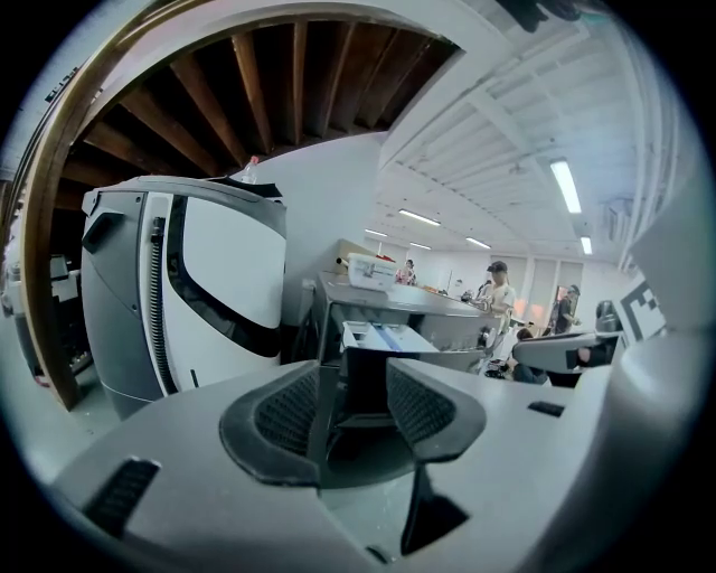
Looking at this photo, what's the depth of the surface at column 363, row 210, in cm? 176.2cm
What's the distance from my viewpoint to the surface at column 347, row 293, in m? 0.388m
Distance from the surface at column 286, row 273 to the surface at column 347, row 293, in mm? 1381mm
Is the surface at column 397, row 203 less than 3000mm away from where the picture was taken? no
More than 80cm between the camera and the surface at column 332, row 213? yes
